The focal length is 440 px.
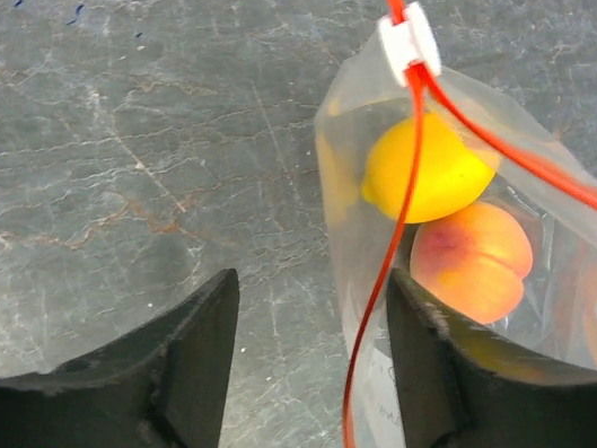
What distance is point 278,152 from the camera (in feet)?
0.945

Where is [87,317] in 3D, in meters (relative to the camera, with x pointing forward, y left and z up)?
(0.240, 0.113, -0.050)

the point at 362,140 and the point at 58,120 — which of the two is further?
the point at 362,140

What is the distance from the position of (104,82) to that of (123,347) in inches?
8.09

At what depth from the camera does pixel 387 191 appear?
0.845 ft

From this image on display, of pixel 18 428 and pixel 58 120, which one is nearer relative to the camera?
pixel 18 428

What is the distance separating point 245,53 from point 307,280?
152 millimetres

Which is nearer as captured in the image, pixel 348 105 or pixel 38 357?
pixel 38 357

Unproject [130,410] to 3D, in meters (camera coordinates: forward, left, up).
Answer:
(0.064, 0.024, -0.027)

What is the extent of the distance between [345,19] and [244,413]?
275 mm

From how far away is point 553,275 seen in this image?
1.284ft

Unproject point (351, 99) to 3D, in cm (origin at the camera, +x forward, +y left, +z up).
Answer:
(31.2, -3.8, 8.9)

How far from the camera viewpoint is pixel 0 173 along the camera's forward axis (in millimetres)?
227

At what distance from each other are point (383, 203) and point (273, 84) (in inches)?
4.20

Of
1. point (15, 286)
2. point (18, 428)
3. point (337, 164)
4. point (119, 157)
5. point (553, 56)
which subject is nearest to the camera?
point (18, 428)

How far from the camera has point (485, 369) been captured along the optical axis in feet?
0.220

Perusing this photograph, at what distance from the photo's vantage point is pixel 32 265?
231 mm

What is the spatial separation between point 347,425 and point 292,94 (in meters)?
0.226

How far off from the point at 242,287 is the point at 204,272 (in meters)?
0.025

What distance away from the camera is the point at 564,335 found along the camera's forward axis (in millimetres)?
394

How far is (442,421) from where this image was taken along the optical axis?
0.268ft

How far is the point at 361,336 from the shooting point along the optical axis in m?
0.301

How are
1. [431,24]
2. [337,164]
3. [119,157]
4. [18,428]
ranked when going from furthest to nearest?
[431,24] > [337,164] > [119,157] > [18,428]
